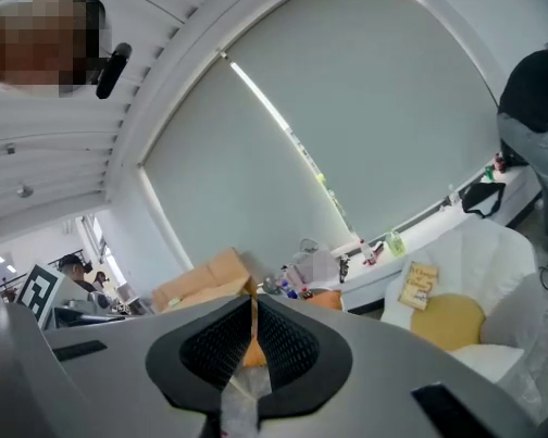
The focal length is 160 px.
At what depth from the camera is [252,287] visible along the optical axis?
1372 mm

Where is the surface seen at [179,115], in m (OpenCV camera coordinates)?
(-0.958, -1.067, 1.355)

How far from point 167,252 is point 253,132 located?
162.5 centimetres

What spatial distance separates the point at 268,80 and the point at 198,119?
2.442 feet

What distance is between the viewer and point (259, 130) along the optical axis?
1.21m

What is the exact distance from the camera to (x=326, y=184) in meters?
1.16

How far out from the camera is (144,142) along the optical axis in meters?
1.49

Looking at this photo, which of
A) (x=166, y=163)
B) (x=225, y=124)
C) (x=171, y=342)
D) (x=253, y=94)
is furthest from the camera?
(x=166, y=163)

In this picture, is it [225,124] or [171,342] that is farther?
[225,124]

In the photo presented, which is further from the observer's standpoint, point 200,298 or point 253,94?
point 200,298

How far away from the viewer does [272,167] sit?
1272mm

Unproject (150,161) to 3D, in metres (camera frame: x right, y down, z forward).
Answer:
(-1.516, -0.705, 1.639)

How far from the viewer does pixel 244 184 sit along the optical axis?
1371mm

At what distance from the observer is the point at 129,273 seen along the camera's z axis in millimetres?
2304

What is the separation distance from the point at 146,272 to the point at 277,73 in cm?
295.9

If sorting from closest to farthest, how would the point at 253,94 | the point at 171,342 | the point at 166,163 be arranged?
the point at 171,342
the point at 253,94
the point at 166,163

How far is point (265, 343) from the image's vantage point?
94 millimetres

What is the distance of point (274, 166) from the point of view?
1.26 metres

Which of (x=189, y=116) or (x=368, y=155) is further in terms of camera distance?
(x=189, y=116)

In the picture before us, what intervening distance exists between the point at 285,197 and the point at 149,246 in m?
1.86

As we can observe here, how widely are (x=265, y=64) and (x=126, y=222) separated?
262.6 cm

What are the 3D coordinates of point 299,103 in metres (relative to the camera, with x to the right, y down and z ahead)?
(0.199, -0.832, 1.038)

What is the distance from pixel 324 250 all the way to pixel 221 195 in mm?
1027
